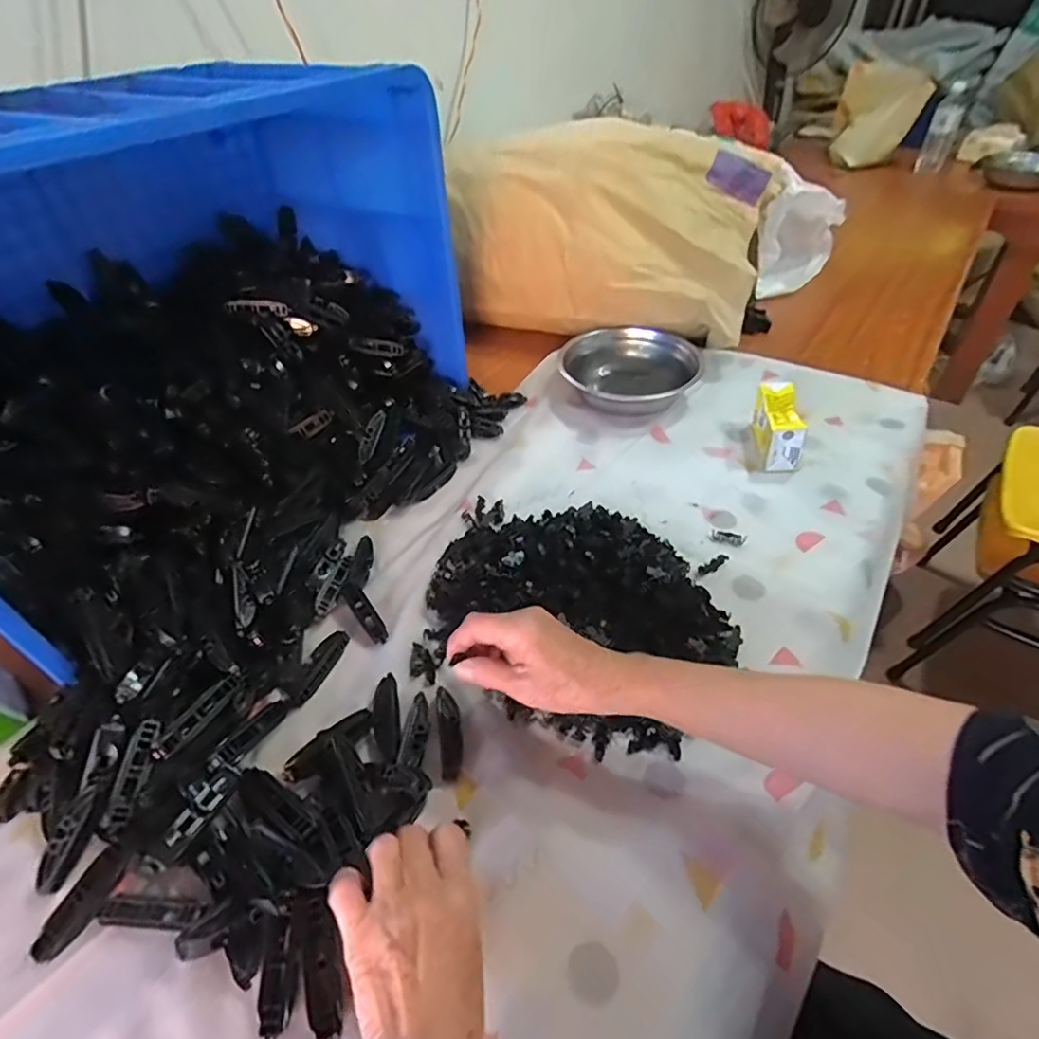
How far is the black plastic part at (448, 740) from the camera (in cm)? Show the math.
Endpoints: (443, 687), (454, 783)
Actual size: about 8.2 cm
Size in the image = sqrt((454 - 443)^2 + (783 - 687)^2) = 97 px
Focal length: about 570 px
Distance from the camera = focal length * actual size / size in the image = 570 * 8.2 / 97 = 48.2 cm
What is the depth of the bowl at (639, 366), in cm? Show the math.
Endpoints: (559, 370), (702, 370)
Actual size: about 21.7 cm
Size in the image = 702 - 559 = 143 px
Distance from the camera = focal length * actual size / size in the image = 570 * 21.7 / 143 = 86.5 cm
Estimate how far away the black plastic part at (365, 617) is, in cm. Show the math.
Endpoints: (345, 584), (384, 643)
Actual size: about 7.2 cm
Size in the image = sqrt((384 - 345)^2 + (643 - 584)^2) = 71 px
Distance from the camera = focal length * actual size / size in the image = 570 * 7.2 / 71 = 57.8 cm
